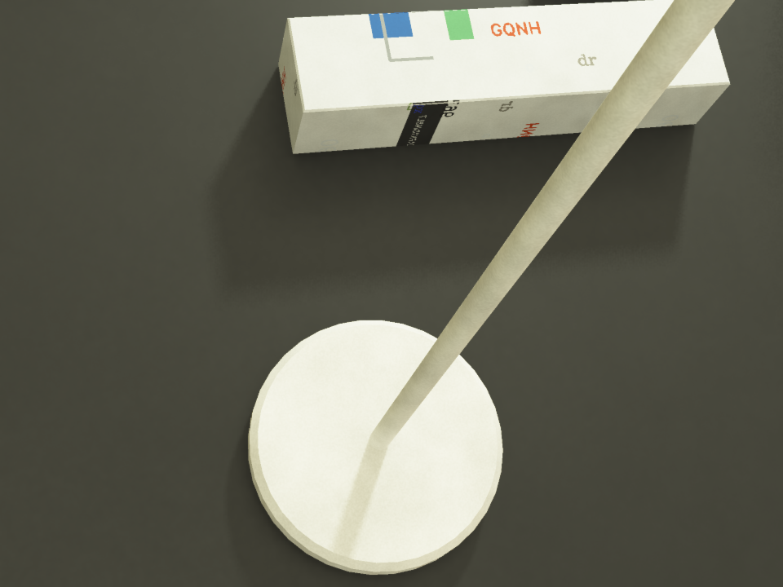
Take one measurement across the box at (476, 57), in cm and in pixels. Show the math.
Real span ≈ 5.7 cm
Edge pixels: (474, 9), (481, 139)
Span in pixels = √((481 - 474)² + (139 - 9)²) = 130 px
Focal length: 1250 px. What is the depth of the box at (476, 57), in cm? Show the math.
Depth = focal length · real span / span in pixels = 1250 · 5.7 / 130 = 54.8 cm
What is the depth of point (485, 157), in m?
0.562
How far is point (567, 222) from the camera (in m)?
0.558
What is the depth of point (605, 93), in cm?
54.1
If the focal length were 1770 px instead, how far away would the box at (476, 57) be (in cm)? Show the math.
Depth = focal length · real span / span in pixels = 1770 · 5.7 / 130 = 77.6 cm
